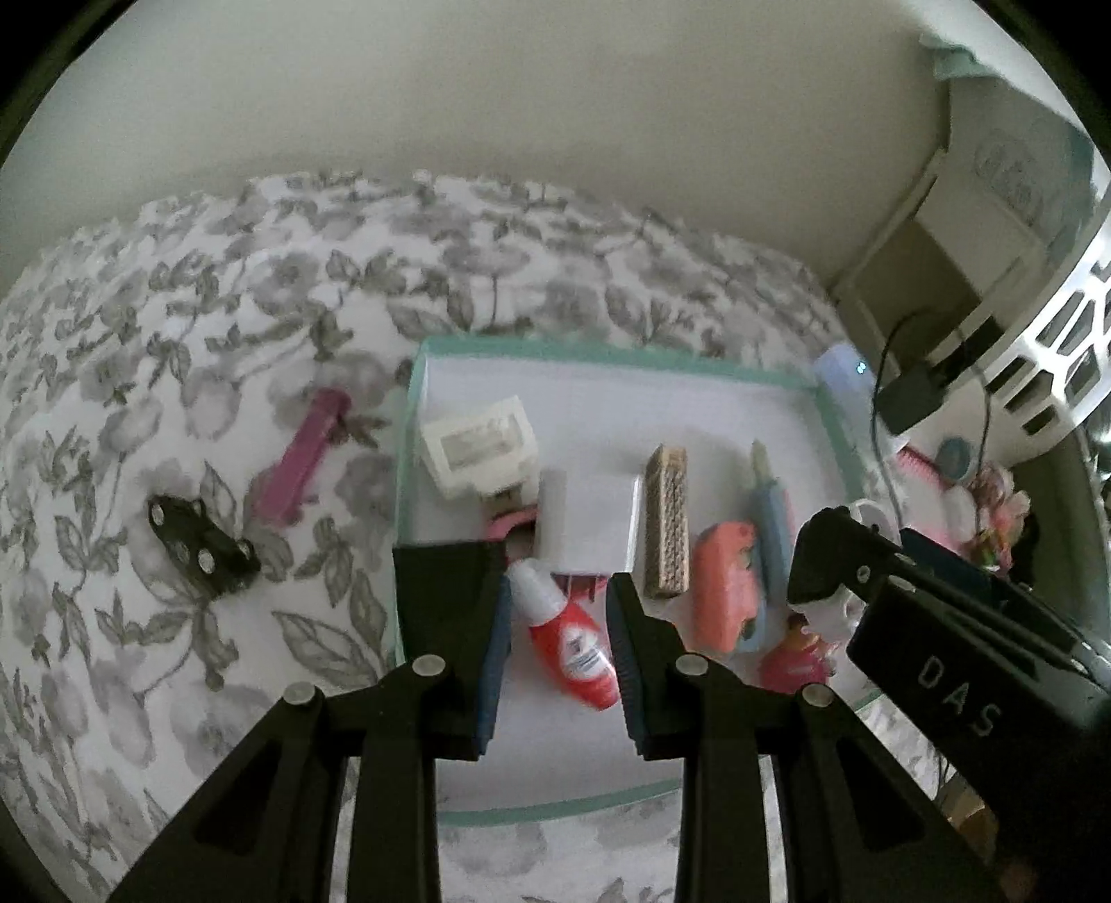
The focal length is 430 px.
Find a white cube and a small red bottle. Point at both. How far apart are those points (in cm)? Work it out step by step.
White cube: at (587, 522), depth ≈ 17.2 cm
Small red bottle: at (566, 642), depth ≈ 16.5 cm
Gap across the image ≈ 5.0 cm
Depth gap = 17.2 − 16.5 = 0.7 cm
Straight-line distance = √(gap across the image² + depth gap²) = √(5.0² + 0.7²) = 5.0 cm
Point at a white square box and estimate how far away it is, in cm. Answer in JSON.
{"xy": [480, 444], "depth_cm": 19.7}
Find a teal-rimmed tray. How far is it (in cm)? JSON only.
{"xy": [612, 354], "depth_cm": 24.5}
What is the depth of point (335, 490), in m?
0.201
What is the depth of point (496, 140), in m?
0.353
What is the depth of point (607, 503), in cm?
17.4
